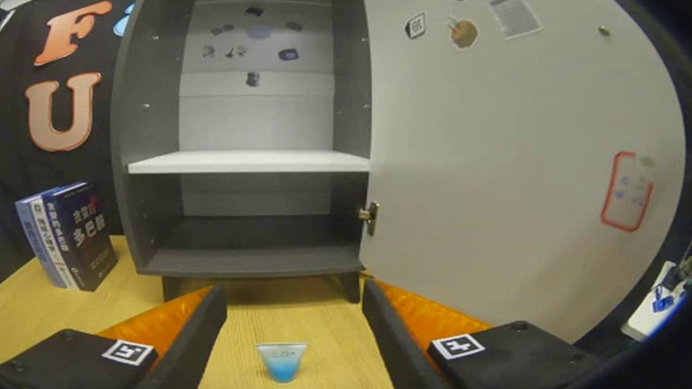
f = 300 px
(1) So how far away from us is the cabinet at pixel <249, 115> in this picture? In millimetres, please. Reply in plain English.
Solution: The distance from the camera to the cabinet at pixel <249, 115> is 641 mm.
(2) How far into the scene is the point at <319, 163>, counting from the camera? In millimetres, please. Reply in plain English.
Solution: The point at <319, 163> is at a depth of 448 mm.
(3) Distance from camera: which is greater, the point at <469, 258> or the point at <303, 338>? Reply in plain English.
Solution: Between the point at <303, 338> and the point at <469, 258>, the one that lies farther from the camera is the point at <303, 338>.
